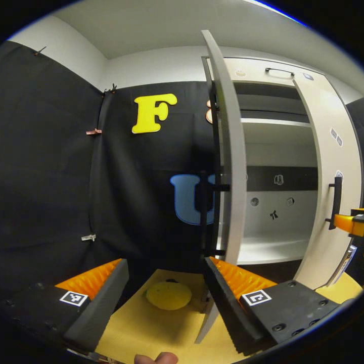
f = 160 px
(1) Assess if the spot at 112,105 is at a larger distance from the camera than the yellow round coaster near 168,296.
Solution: yes
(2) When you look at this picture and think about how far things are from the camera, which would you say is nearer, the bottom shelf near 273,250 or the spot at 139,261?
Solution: the bottom shelf near 273,250
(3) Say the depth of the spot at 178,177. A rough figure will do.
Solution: 35 in
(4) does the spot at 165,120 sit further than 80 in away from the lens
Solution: no
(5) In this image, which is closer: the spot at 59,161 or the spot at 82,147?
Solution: the spot at 59,161
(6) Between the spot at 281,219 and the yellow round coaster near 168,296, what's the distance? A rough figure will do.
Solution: 24 in
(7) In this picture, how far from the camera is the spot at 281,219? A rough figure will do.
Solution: 24 in
